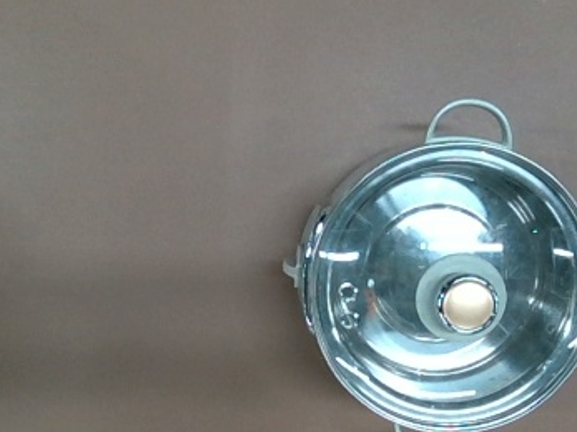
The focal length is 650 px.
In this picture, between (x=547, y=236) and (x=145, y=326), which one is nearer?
(x=547, y=236)

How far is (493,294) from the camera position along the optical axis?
0.465m

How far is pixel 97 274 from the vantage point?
66.8cm

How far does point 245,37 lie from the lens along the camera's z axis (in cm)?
64.3

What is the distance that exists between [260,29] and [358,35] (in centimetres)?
9.5

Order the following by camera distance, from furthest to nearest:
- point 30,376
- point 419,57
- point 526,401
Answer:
point 30,376 → point 419,57 → point 526,401

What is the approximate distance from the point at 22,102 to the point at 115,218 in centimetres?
14.1

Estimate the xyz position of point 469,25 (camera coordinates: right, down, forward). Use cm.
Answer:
(17.8, -18.6, 62.6)

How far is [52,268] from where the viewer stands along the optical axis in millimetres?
671

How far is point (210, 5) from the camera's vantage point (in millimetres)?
644

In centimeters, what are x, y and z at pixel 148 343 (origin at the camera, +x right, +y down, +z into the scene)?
(-14.1, 13.0, 66.8)

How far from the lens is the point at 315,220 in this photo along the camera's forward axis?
1.880 feet

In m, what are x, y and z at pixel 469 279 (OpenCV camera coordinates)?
(0.135, 0.048, 0.467)

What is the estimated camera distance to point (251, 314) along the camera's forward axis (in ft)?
2.161

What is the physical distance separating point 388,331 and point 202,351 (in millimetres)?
208

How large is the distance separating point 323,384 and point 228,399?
9.9cm

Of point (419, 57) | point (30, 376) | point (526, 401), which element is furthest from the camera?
point (30, 376)

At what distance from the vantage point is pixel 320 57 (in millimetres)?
639

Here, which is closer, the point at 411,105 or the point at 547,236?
the point at 547,236

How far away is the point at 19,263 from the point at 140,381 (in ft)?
0.551

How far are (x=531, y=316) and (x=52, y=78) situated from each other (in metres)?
0.509

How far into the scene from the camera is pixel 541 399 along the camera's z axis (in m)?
0.520

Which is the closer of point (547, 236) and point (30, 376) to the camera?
point (547, 236)
